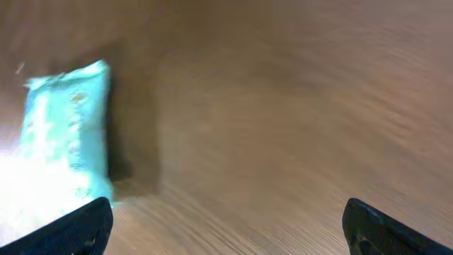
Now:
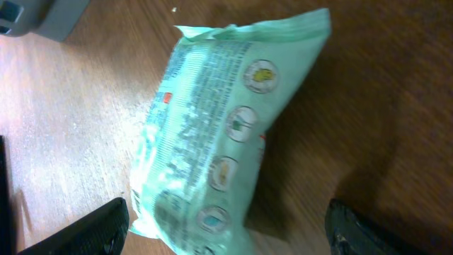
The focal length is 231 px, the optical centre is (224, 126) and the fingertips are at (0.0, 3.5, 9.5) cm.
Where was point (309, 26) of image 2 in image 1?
[96, 70]
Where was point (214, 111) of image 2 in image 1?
[59, 120]
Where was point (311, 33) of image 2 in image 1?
[98, 73]
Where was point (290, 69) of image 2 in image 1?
[93, 90]
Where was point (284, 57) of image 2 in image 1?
[89, 84]
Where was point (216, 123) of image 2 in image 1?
[62, 126]
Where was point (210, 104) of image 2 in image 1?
[56, 118]
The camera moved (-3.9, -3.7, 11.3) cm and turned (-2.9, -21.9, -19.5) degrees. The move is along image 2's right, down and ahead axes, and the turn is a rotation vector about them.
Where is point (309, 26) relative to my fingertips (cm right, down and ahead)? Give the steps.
Same point in image 1: (96, 70)
Lens distortion: small
With the camera's turn undone = (96, 70) rotated by (2.9, 21.9, 19.5) degrees = (217, 42)
Parallax in x = 217 − 309 = -92 px
Pixels from centre = 217 − 224 = -7 px
Depth = (focal length × move right − pixels from centre × move ahead) / parallax = (231 × (-3.9) − (-7) × 11.3) / (-92) = (-900.9 − (-79.1)) / (-92) = -821.8 / (-92) = 8.9 cm
Right of the camera = (x − centre x) × depth / focal length = (309 − 224) × 8.9 / 231 = 3.3 cm
Down from the camera = (y − centre y) × depth / focal length = (26 − 126) × 8.9 / 231 = -3.9 cm
From the fingertips = (right, down, depth) − fingertips = (3.3, -3.9, 8.9) − (0.0, 3.5, 9.5) = (3.3, -7.4, -0.6) cm
Would closing now pinch that exact spot? no
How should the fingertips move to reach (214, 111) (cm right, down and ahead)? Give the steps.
Same point in image 1: (59, 120)
Lens distortion: small, but the shift is too small to rely on once the turn is undone
Estimated depth ≈ 9.1 cm
Right of the camera = (x − centre x) × depth / focal length = (214 − 224) × 9.1 / 231 = -0.4 cm
Down from the camera = (y − centre y) × depth / focal length = (111 − 126) × 9.1 / 231 = -0.6 cm
From the fingertips = (right, down, depth) − fingertips = (-0.4, -0.6, 9.1) − (0.0, 3.5, 9.5) = (-0.4, -4.1, -0.4) cm
Would closing now pinch that exact spot? no
